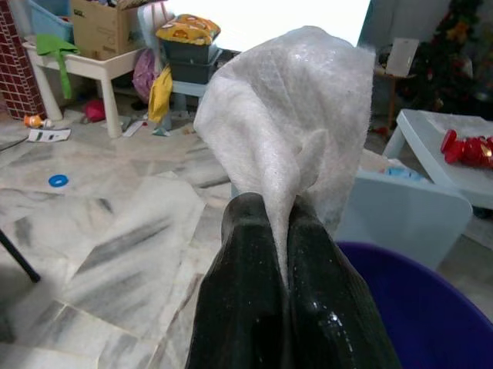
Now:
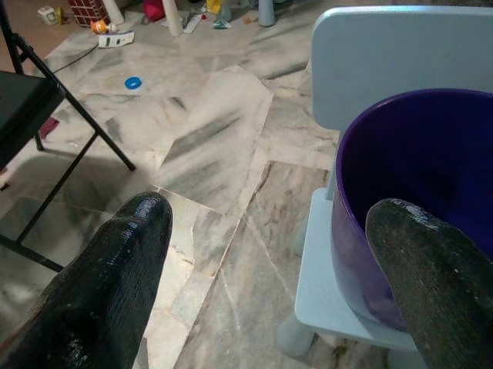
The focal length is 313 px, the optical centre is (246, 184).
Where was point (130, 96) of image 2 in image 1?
[52, 194]
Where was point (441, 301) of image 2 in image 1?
on the gripper
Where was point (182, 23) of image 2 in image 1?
[122, 127]
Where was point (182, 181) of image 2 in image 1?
[95, 296]
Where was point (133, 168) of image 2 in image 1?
[37, 279]
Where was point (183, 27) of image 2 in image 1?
[123, 130]
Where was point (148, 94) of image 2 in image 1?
[73, 193]
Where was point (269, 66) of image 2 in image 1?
[203, 175]
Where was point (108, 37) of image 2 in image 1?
[40, 131]
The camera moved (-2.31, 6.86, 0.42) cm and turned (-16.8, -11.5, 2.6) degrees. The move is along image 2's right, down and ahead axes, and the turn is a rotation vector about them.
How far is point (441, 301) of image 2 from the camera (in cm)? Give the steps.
In image 1: it moves with the camera, so can't triangulate
Estimated depth ≈ 6.7 cm
